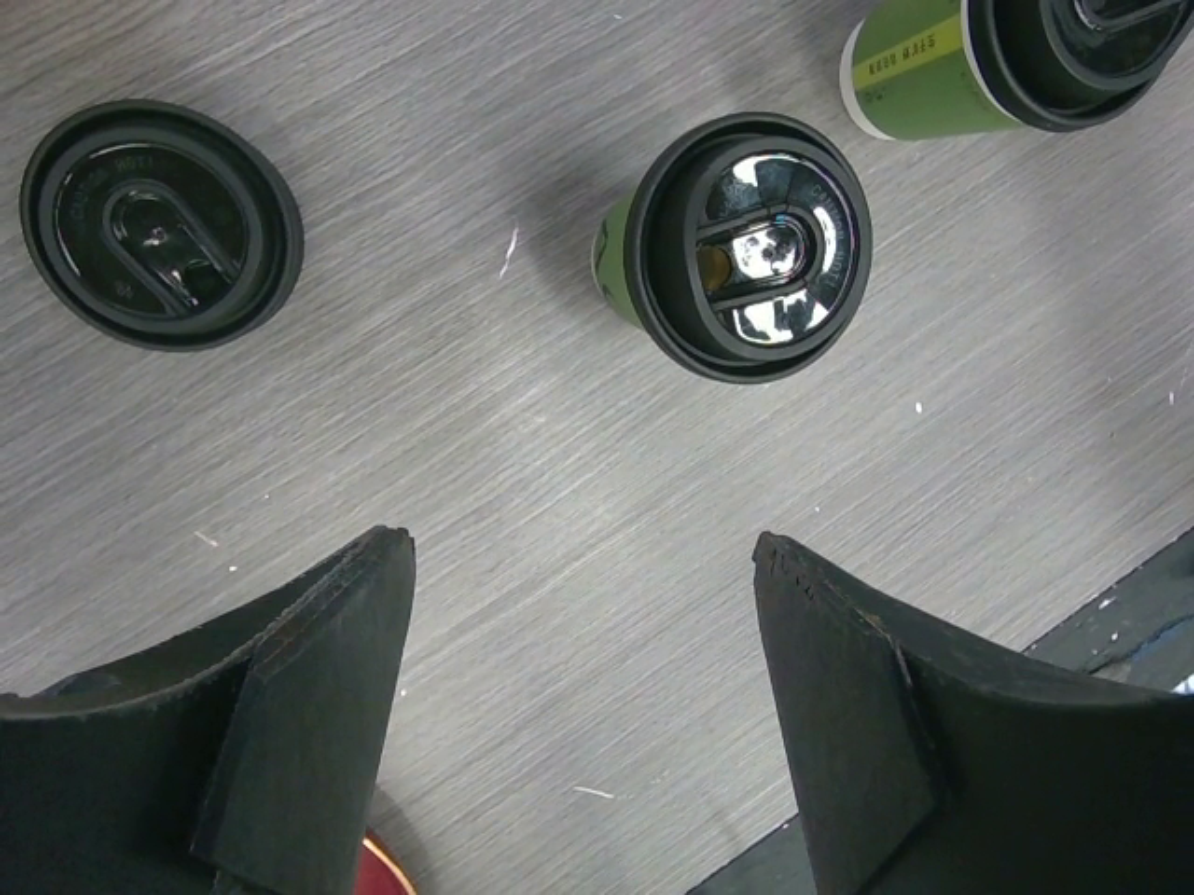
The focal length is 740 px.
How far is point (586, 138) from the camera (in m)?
0.33
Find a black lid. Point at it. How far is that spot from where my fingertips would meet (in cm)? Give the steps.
Where the fingertips would meet: at (582, 541), depth ≈ 14.9 cm
Black lid: at (163, 228), depth ≈ 25.8 cm
Forward = object depth - fingertip depth = 25.8 - 14.9 = 10.9 cm
Right of the fingertips ≈ -15.2 cm
Down from the fingertips ≈ -9.8 cm
Total distance = sqrt(forward^2 + right^2 + down^2) = sqrt(10.9^2 + (-15.2)^2 + (-9.8)^2) = 21.1 cm
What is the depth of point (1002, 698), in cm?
6.1
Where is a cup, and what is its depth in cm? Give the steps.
Pixel: (735, 252)
Opposite edges: (659, 345), (837, 151)
Apparent size = sqrt((837 - 659)^2 + (345 - 151)^2) = 263 px
True size ≈ 8.6 cm
Distance = focal length * true size / apparent size = 740 * 8.6 / 263 = 24.2 cm
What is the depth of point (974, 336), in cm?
40.6
